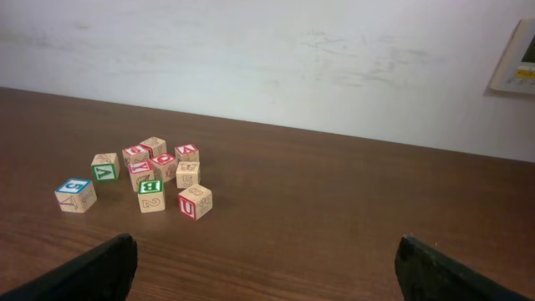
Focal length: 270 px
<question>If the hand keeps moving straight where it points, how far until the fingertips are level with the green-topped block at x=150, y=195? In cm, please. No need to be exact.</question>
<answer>22</answer>
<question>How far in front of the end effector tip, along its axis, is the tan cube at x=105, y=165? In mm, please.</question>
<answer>277</answer>
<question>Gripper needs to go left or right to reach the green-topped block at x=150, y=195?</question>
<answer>left</answer>
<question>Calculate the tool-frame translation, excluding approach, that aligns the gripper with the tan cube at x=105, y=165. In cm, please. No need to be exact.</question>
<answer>24 to the left, 12 down</answer>
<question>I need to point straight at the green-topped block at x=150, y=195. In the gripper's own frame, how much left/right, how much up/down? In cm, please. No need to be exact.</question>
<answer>15 to the left, 13 down</answer>
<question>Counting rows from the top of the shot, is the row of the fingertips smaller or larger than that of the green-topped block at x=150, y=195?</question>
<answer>larger</answer>
